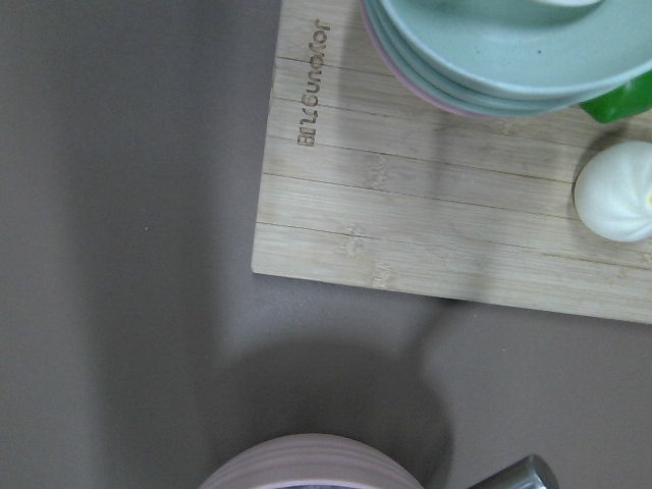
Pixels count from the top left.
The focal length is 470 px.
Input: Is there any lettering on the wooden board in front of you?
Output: Yes, near its left edge.
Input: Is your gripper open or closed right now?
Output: I can't tell from this view, because no gripper fingers are clearly visible.
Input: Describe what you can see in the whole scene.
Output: A light wooden board lies on a plain grey surface, with a stack of pale blue-green and pink dishes at its top and a rounded white object near the right edge. Part of something green shows beside the dishes. At the bottom of the view are a pale pink, rounded, ridged object and the end of a dark metallic cylinder.
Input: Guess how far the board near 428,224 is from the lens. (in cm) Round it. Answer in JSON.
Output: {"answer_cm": 30}
